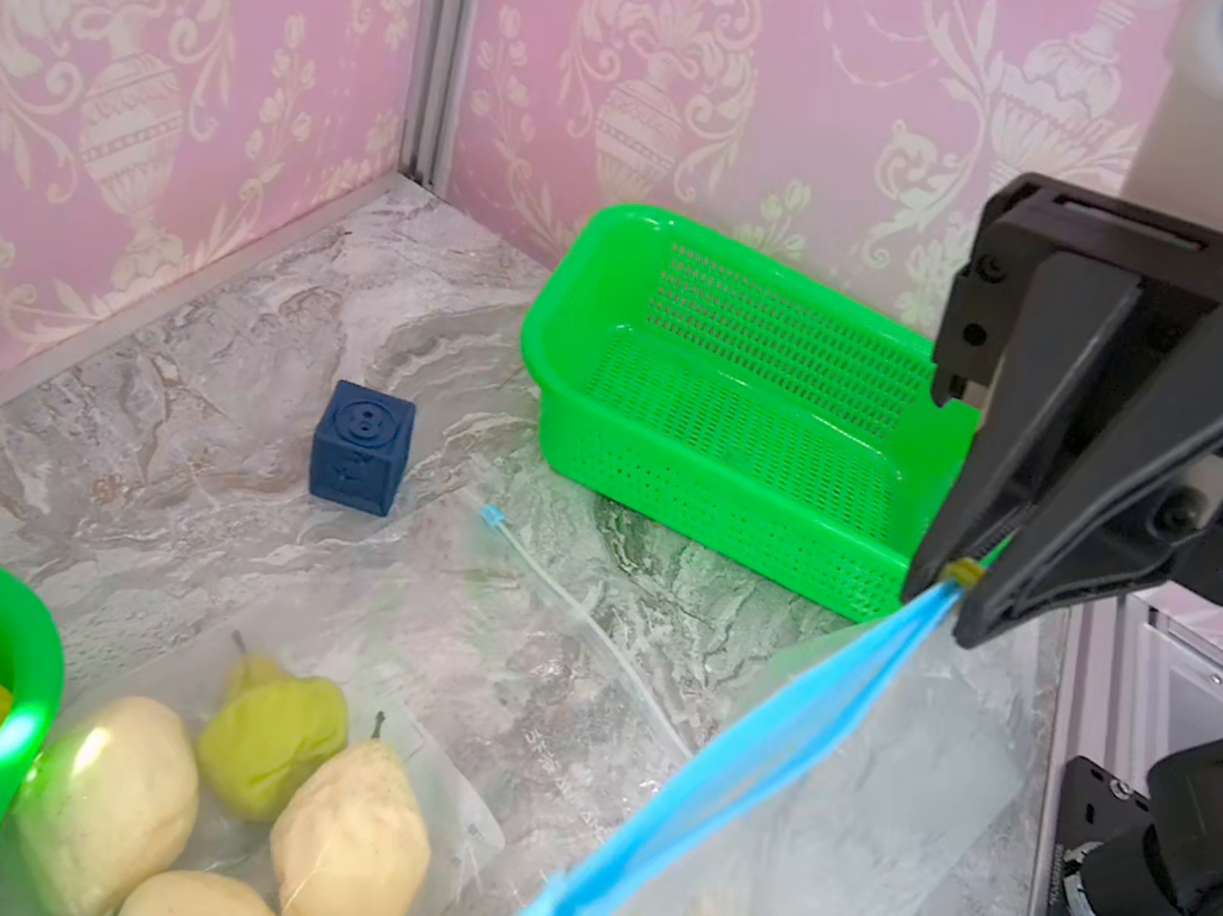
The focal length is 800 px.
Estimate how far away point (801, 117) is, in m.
0.644
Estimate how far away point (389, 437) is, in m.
0.515
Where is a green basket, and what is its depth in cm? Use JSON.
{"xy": [737, 397], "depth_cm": 71.8}
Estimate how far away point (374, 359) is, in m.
0.628
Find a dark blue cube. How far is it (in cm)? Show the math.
Pixel: (364, 432)
Endpoints: (343, 503), (379, 392)
Size in pixels = √((379 - 343)² + (503 - 392)²) = 117 px
True size ≈ 7.2 cm
Distance = focal length × true size / size in pixels = 800 × 7.2 / 117 = 49.2 cm
